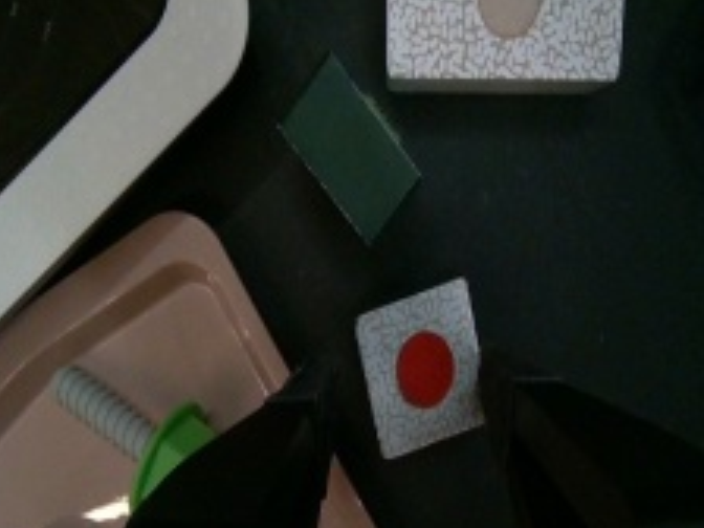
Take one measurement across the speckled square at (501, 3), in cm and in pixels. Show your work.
Actual size ≈ 6.7 cm
Edge pixels: (388, 3), (623, 3)
Size in the image = 623 − 388 = 235 px
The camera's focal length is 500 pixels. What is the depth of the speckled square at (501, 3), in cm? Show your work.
Depth = focal length × actual size / size in the image = 500 × 6.7 / 235 = 14.3 cm
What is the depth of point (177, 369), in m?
0.168
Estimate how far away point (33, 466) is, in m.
0.171
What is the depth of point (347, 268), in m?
0.166
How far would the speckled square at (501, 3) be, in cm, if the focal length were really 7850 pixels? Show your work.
Depth = focal length × actual size / size in the image = 7850 × 6.7 / 235 = 223.8 cm
